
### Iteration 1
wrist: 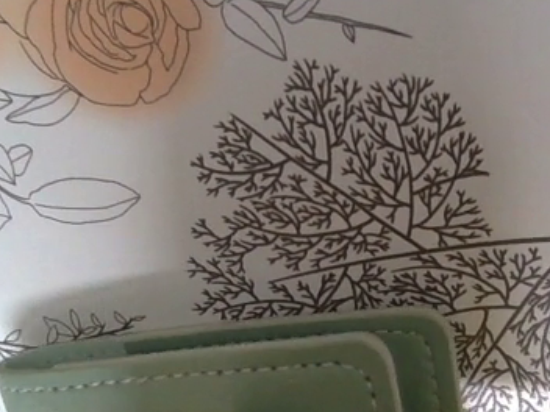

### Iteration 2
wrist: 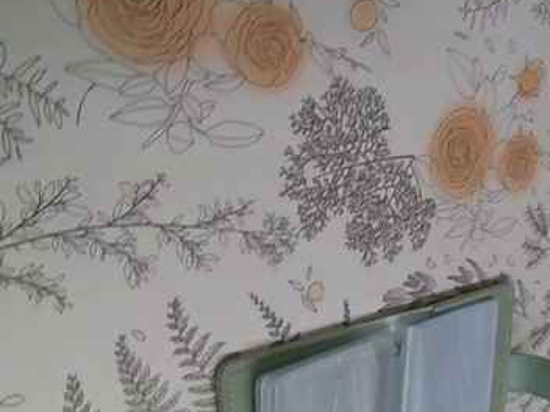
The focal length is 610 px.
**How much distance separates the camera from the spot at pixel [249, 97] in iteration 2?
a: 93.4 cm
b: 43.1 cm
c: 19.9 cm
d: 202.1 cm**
c: 19.9 cm

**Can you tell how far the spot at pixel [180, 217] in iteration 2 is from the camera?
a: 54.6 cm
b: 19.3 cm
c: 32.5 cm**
b: 19.3 cm

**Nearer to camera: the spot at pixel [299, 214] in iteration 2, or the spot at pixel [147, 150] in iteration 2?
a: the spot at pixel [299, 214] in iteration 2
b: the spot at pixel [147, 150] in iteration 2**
b: the spot at pixel [147, 150] in iteration 2

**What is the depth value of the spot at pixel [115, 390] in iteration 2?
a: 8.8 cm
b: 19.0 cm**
b: 19.0 cm

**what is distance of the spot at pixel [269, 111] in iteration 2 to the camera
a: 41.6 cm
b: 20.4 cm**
b: 20.4 cm

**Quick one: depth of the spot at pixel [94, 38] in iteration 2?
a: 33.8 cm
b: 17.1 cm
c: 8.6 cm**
b: 17.1 cm

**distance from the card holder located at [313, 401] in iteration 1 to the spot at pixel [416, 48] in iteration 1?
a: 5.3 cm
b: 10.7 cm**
a: 5.3 cm

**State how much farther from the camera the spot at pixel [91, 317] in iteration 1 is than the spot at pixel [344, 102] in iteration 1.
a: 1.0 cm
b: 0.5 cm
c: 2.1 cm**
c: 2.1 cm

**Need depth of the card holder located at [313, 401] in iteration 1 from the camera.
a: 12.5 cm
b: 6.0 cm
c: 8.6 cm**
c: 8.6 cm

